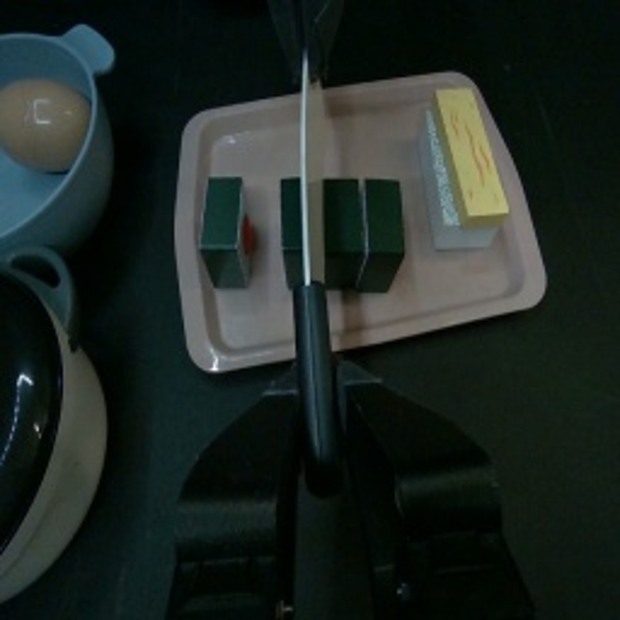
**Question:** Estimate the distance between the camera and the sushi roll at (x=333, y=233).
**Answer:** That's 20.4cm.

**Question:** the pink tray at (x=521, y=291) further than 50cm from cam
Yes or no?
**Answer:** no

**Question:** What distance is the spot at pixel (x=153, y=354) from the camera at?
**Answer:** Depth: 22.6cm.

